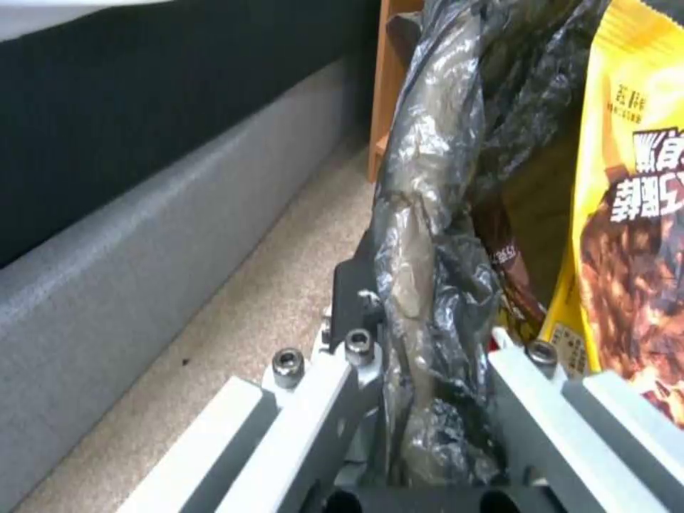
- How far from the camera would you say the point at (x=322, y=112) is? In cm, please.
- 49.6 centimeters
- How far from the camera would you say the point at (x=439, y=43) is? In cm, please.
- 12.9 centimeters
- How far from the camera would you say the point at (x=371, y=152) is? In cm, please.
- 59.5 centimeters
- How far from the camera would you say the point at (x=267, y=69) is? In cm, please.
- 38.8 centimeters
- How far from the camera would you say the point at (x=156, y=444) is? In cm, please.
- 32.7 centimeters
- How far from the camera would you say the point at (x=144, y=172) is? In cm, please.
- 30.7 centimeters
